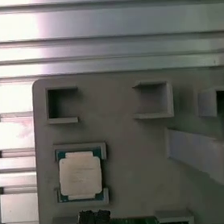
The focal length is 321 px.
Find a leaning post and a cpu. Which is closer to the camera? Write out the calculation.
Leaning post: at (214, 156), depth ≈ 21.3 cm
Cpu: at (81, 173), depth ≈ 32.9 cm
Compare the depths: 21.3 < 32.9
Closer to the camera: leaning post
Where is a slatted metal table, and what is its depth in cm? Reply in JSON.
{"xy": [142, 4], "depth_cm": 35.8}
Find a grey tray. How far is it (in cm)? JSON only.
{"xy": [142, 173], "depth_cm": 34.5}
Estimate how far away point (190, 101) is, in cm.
35.0
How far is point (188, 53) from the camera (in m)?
0.357
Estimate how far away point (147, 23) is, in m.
0.357
